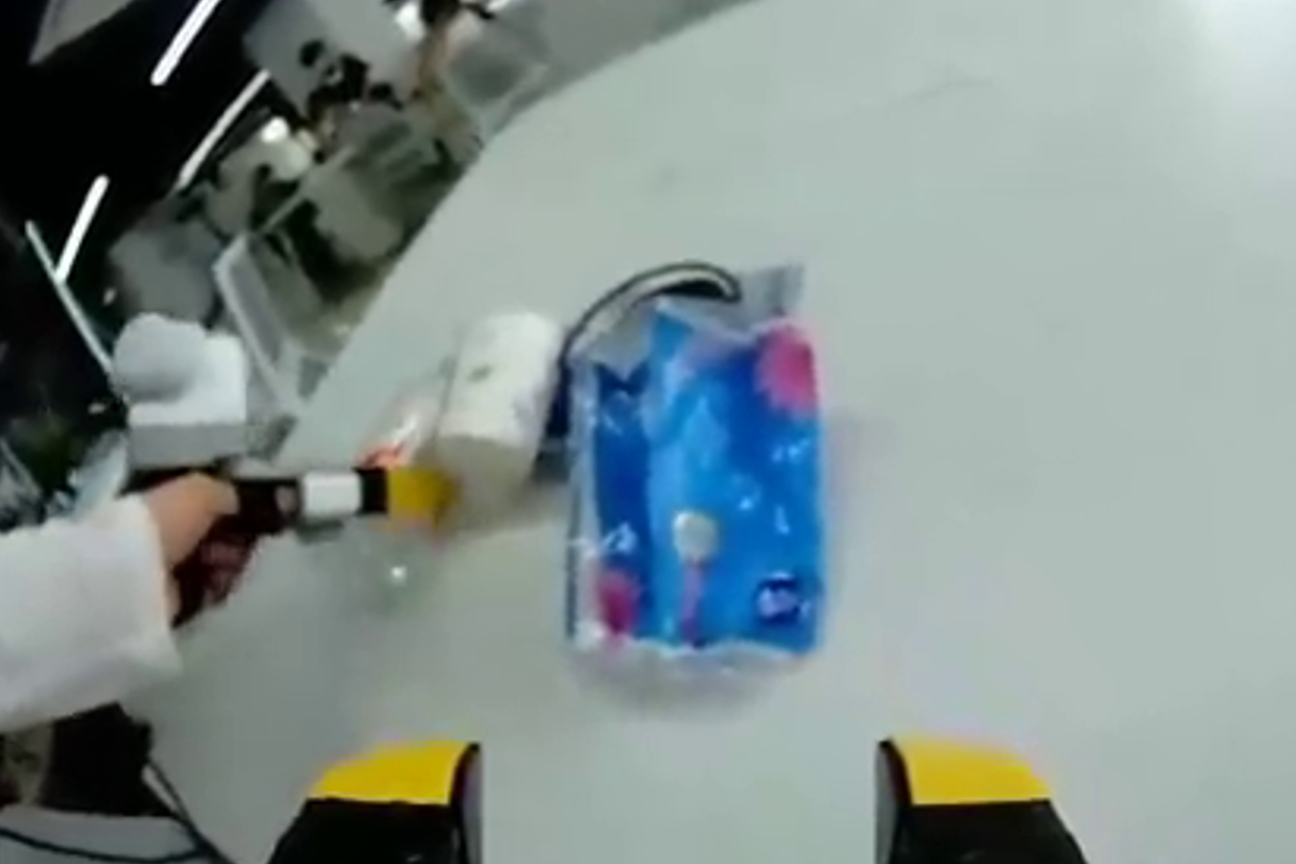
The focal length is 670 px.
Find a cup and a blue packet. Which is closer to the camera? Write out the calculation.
Cup: at (496, 411), depth ≈ 32.4 cm
Blue packet: at (695, 496), depth ≈ 25.2 cm
Comparison: 25.2 < 32.4
Closer to the camera: blue packet
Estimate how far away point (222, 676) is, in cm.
43.6
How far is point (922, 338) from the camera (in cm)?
28.4
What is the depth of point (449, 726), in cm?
28.4
